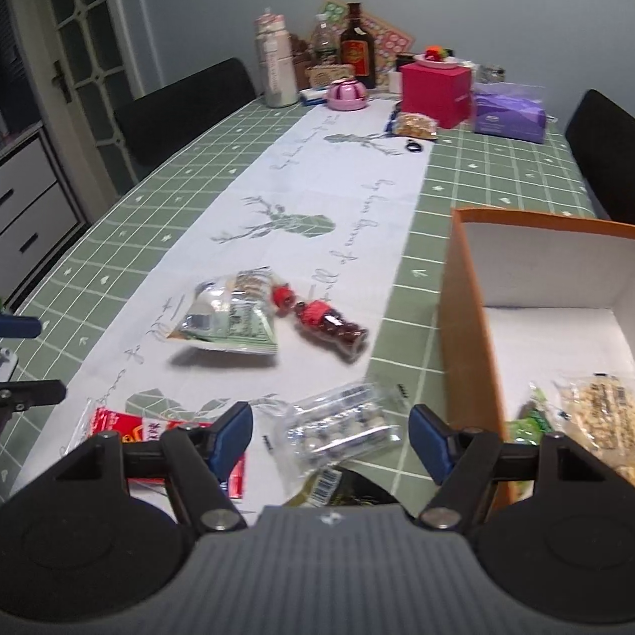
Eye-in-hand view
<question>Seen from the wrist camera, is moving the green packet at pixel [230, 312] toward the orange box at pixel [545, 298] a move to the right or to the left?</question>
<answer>right</answer>
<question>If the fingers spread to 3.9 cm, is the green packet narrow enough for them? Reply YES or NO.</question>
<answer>NO</answer>
